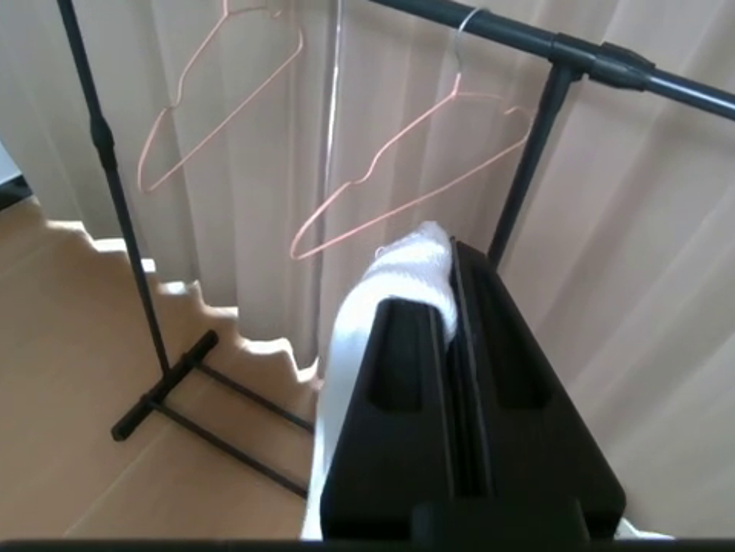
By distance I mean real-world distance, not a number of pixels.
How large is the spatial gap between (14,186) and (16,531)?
1.320 metres

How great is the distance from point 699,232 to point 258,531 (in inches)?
46.75

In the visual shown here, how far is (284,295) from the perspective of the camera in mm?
1490

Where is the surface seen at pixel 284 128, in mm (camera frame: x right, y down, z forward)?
(-175, -309, 1065)

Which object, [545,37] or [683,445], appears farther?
[683,445]

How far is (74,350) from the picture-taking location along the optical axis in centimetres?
160.8

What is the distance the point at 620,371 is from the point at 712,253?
0.347 m

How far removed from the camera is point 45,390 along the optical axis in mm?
1507

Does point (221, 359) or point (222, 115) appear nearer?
point (222, 115)

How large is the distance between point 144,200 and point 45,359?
578mm

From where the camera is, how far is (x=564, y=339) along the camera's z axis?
1.049 meters

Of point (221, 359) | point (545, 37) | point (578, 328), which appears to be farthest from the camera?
point (221, 359)

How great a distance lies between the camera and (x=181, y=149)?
125.5 centimetres

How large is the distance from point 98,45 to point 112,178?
0.377 metres

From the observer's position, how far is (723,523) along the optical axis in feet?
3.732

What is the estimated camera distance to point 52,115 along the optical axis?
149.3cm

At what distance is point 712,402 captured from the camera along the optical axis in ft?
3.033

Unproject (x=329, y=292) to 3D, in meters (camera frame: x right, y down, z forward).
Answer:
(-0.096, 0.040, 1.285)

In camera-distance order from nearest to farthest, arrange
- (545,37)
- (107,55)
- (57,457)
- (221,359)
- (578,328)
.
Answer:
(545,37), (578,328), (107,55), (57,457), (221,359)

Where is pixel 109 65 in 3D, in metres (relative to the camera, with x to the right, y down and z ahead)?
(-0.592, -0.484, 1.188)

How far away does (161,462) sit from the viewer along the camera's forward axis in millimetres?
1396

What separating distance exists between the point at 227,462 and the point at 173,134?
877 mm
